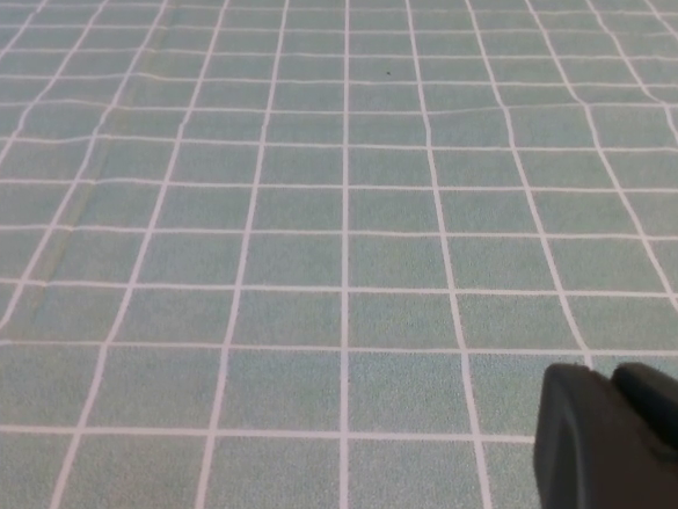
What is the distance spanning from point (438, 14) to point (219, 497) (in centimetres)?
40.8

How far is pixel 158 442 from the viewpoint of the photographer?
24.2 centimetres

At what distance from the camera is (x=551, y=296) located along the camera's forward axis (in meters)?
0.298

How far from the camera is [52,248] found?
0.322 meters

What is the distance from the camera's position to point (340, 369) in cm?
26.7

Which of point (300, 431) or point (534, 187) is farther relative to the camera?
point (534, 187)

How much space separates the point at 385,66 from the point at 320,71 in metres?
0.043

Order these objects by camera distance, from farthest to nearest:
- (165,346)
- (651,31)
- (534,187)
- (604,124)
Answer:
(651,31), (604,124), (534,187), (165,346)

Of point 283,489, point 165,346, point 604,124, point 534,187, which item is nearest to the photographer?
point 283,489

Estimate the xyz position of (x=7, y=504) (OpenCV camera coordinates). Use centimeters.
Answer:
(-10.7, 8.1, 22.4)

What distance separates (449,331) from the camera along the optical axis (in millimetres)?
283

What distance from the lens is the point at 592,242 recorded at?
325 millimetres

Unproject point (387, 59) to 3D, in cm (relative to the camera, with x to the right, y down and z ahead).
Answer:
(3.2, -12.9, 46.8)

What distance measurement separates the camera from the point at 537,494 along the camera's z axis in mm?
228

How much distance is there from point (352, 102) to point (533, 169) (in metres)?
0.118

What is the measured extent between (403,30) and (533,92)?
0.117 meters

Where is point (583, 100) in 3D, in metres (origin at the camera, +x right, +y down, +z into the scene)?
(0.146, -0.092, 0.425)

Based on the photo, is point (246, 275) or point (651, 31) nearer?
point (246, 275)

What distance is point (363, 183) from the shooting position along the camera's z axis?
0.361 metres

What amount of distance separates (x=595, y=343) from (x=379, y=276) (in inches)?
3.61

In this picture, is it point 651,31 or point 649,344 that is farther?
point 651,31

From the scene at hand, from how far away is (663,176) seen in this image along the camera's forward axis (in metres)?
0.365

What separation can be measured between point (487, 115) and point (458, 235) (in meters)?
0.114
